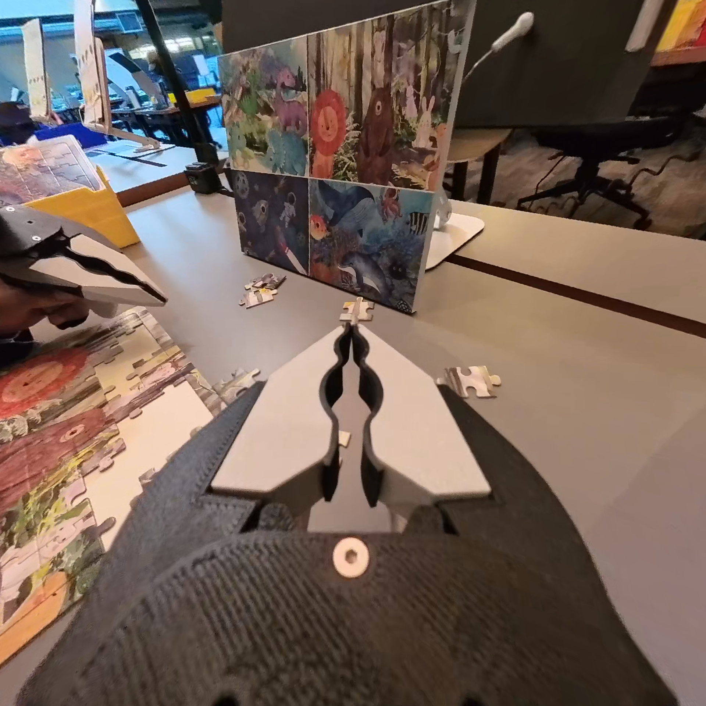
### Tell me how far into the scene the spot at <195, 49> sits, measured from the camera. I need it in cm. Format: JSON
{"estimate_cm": 445.0}

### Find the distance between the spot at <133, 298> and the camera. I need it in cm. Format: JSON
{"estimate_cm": 29.4}

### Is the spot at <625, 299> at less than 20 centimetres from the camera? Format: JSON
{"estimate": false}

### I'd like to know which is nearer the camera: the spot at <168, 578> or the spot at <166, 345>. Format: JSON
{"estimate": "spot at <168, 578>"}

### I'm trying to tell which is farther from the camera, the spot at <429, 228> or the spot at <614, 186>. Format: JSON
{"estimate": "spot at <614, 186>"}

